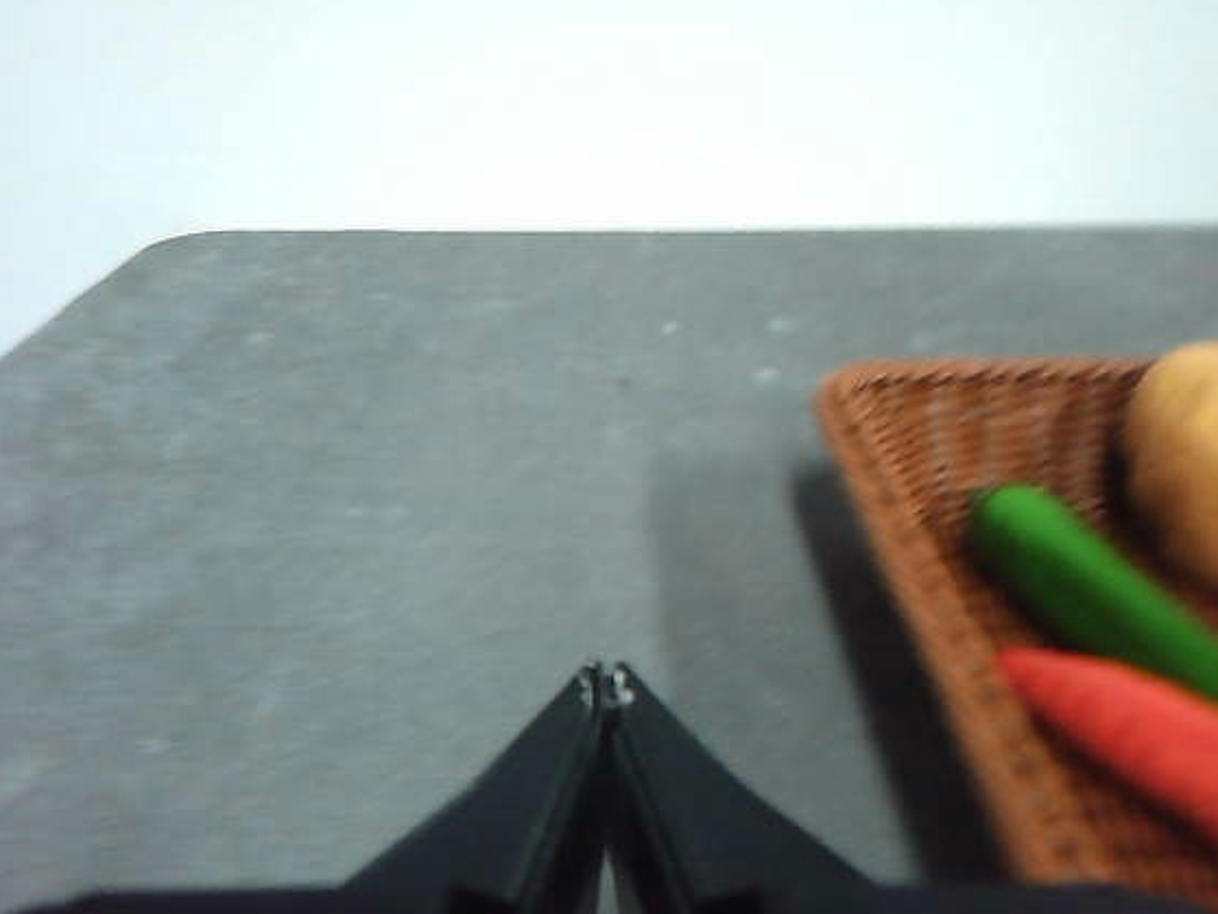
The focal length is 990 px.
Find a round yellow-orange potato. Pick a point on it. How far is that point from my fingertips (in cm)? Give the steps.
Where the fingertips would meet: pixel (613, 734), depth: about 12.3 cm
Round yellow-orange potato: pixel (1208, 409), depth: about 33.2 cm
Ahead = object depth - fingertip depth = 33.2 - 12.3 = 20.9 cm
Right of the fingertips: about 20.0 cm
Down from the fingertips: about -5.9 cm
Distance = sqrt(ahead^2 + right^2 + down^2) = sqrt(20.9^2 + 20.0^2 + (-5.9)^2) = 29.5 cm
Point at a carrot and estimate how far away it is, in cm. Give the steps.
Pixel: (1203, 762)
Edges: (1135, 786), (1200, 698)
Size in pixels = sqrt((1200 - 1135)^2 + (786 - 698)^2) = 109 px
Actual size: about 3.0 cm
Distance = focal length * actual size / size in pixels = 990 * 3.0 / 109 = 27.2 cm
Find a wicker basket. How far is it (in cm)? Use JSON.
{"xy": [926, 430], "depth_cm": 38.2}
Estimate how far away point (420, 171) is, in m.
0.731
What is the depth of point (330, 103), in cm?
70.5
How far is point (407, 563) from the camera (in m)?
0.379
